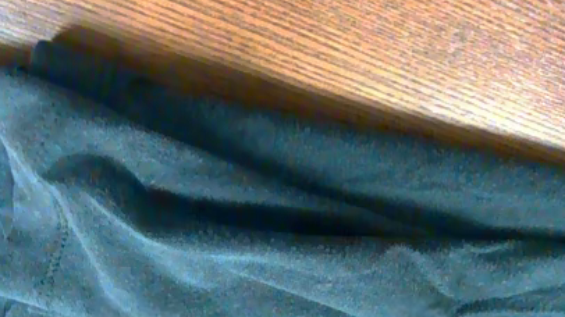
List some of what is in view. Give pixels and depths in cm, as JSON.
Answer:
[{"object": "fabric", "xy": [315, 246], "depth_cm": 15.7}]

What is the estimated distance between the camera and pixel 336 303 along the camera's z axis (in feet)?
0.558

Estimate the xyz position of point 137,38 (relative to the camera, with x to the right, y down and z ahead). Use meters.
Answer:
(-0.047, -0.039, 0.148)

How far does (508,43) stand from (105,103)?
0.444 feet

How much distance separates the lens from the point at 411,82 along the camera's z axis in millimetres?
160

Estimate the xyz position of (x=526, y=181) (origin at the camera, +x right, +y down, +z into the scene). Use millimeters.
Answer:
(93, 9, 172)

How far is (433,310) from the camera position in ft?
0.597

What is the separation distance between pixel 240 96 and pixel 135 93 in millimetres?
35

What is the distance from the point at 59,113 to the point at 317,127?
8.3 cm

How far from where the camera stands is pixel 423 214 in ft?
0.570

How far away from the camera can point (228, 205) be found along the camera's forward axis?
0.511ft

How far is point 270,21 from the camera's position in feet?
0.487

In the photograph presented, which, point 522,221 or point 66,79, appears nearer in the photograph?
point 66,79

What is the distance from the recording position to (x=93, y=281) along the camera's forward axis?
0.162 metres

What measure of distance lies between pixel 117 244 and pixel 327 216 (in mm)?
74

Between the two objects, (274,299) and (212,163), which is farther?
(274,299)

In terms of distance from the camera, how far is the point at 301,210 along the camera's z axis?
16.0 centimetres
